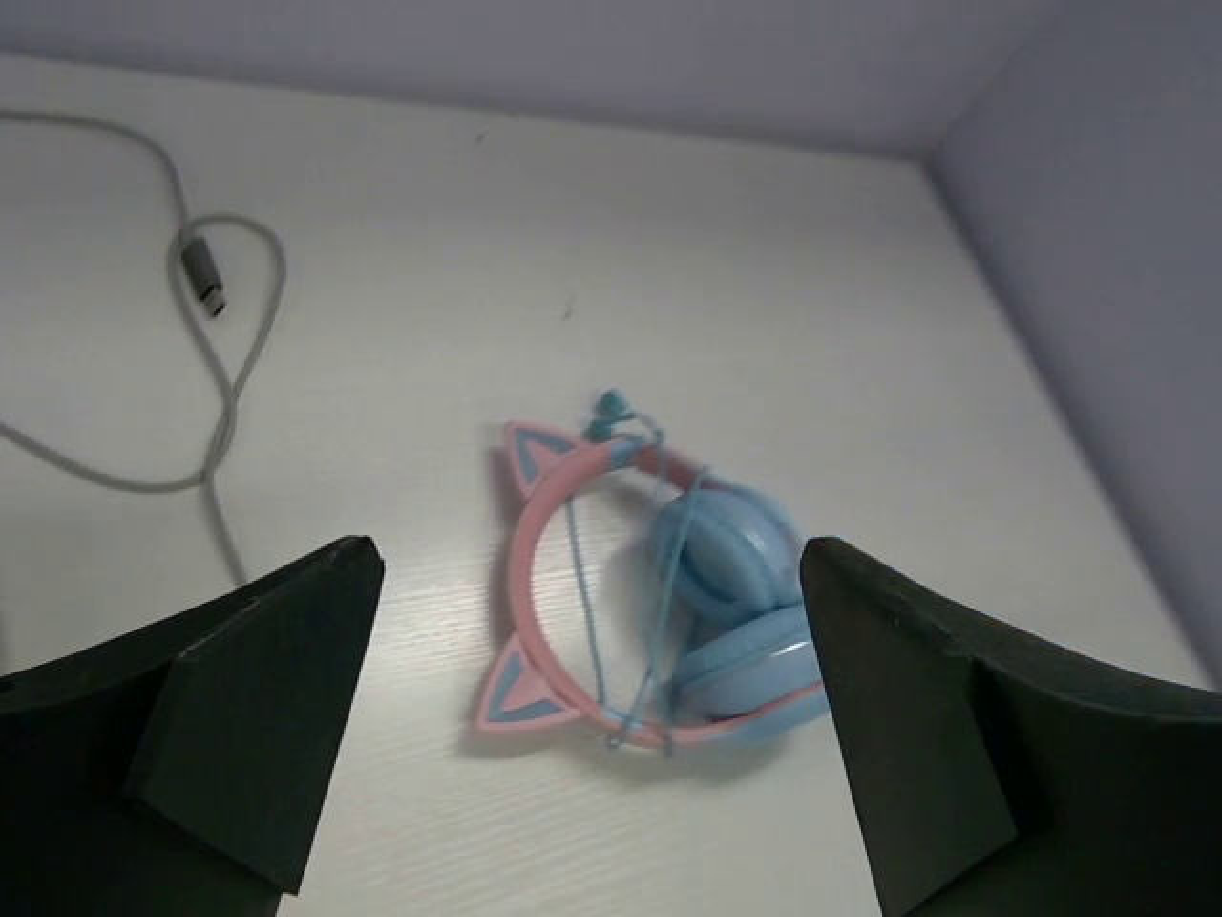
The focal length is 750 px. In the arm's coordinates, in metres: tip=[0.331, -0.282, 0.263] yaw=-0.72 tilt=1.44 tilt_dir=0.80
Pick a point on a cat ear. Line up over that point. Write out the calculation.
Cat ear: pixel (520, 702)
Going straight down, the gripper lands at: (408, 760)
Gap right in the image: about 0.047 m
Gap up in the image: about 0.027 m
Image right, in the arm's axes = (cos(yaw), sin(yaw)) = (cos(-0.72), sin(-0.72)) = (0.752, -0.659)
Image up, in the arm's axes = (-sin(yaw), cos(yaw)) = (0.659, 0.752)
Move = gap right * image right + gap up * image up = 0.047 * (0.752, -0.659) + 0.027 * (0.659, 0.752) = (0.053, -0.011) m
Target = tip + move = (0.331, -0.282) + (0.053, -0.011) = (0.384, -0.293) m
Distance to move = sqrt(0.053^2 + (-0.011)^2) = 0.054 m
Lined up to begin with (within 0.02 m)? 0.054 >= 0.02, so no
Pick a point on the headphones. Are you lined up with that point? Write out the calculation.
Headphones: pixel (728, 545)
Going straight down, the gripper lands at: (408, 760)
Gap right in the image: about 0.138 m
Gap up in the image: about 0.101 m
Image right, in the arm's axes = (cos(yaw), sin(yaw)) = (cos(-0.72), sin(-0.72)) = (0.752, -0.659)
Image up, in the arm's axes = (-sin(yaw), cos(yaw)) = (0.659, 0.752)
Move = gap right * image right + gap up * image up = 0.138 * (0.752, -0.659) + 0.101 * (0.659, 0.752) = (0.170, -0.015) m
Target = tip + move = (0.331, -0.282) + (0.170, -0.015) = (0.501, -0.297) m
Distance to move = sqrt(0.170^2 + (-0.015)^2) = 0.171 m
Lined up (within 0.02 m)? 0.171 >= 0.02, so no
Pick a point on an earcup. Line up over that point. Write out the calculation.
Earcup: pixel (757, 663)
Going straight down, the gripper lands at: (408, 760)
Gap right in the image: about 0.151 m
Gap up in the image: about 0.042 m
Image right, in the arm's axes = (cos(yaw), sin(yaw)) = (cos(-0.72), sin(-0.72)) = (0.752, -0.659)
Image up, in the arm's axes = (-sin(yaw), cos(yaw)) = (0.659, 0.752)
Move = gap right * image right + gap up * image up = 0.151 * (0.752, -0.659) + 0.042 * (0.659, 0.752) = (0.141, -0.068) m
Target = tip + move = (0.331, -0.282) + (0.141, -0.068) = (0.472, -0.350) m
Distance to move = sqrt(0.141^2 + (-0.068)^2) = 0.157 m
Lined up to begin with (within 0.02 m)? 0.157 >= 0.02, so no
